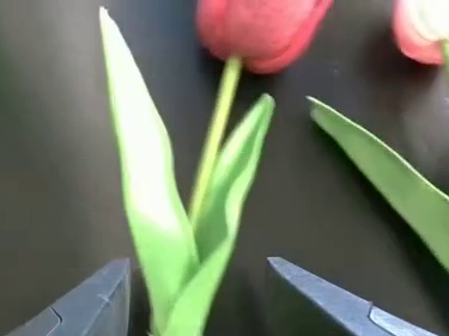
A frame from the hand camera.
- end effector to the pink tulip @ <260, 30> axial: 4 centimetres.
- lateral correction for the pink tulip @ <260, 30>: Right.
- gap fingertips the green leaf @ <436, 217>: 7 centimetres.
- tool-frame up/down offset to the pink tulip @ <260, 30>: Up 7 centimetres.
